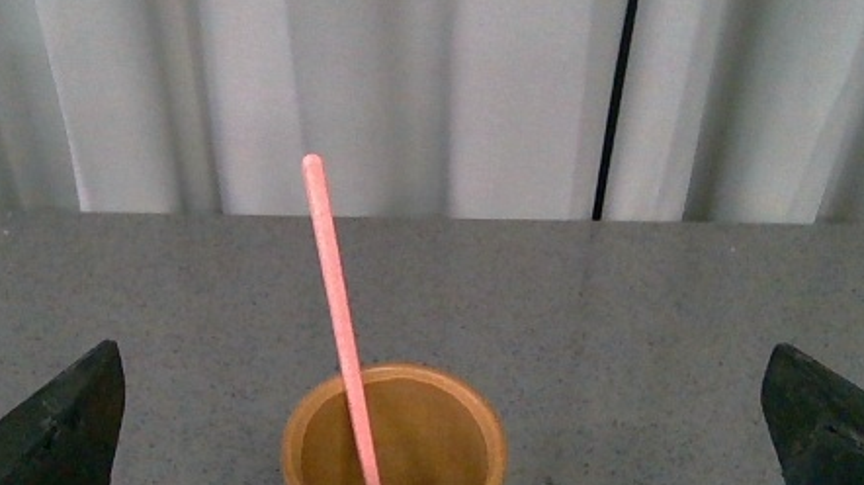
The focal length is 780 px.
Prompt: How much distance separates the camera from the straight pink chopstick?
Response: roughly 301 millimeters

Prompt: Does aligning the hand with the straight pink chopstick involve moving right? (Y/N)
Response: N

